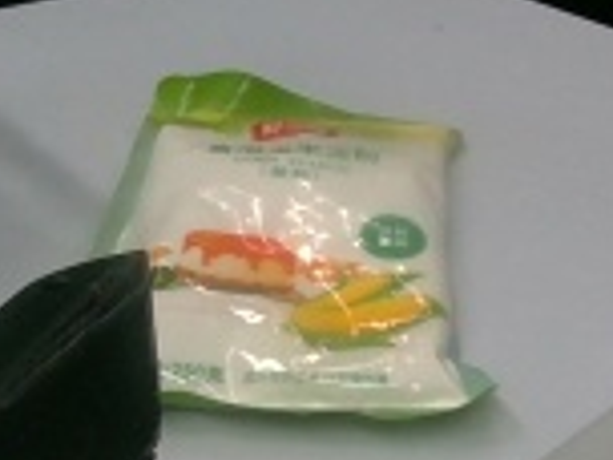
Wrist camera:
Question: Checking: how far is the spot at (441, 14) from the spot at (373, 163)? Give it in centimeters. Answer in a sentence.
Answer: I'd say 29.9 centimeters.

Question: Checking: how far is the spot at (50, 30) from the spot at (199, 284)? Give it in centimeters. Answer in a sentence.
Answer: I'd say 36.1 centimeters.

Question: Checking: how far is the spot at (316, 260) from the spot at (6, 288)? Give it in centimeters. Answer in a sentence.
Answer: I'd say 12.7 centimeters.

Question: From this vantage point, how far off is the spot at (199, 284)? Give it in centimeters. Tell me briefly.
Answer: Roughly 30.5 centimeters.

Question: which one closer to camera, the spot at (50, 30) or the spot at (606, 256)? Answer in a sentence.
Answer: Pretty sure it's the spot at (606, 256).

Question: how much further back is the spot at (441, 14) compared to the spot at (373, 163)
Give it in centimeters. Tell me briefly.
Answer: Around 26.2 centimeters, I think.

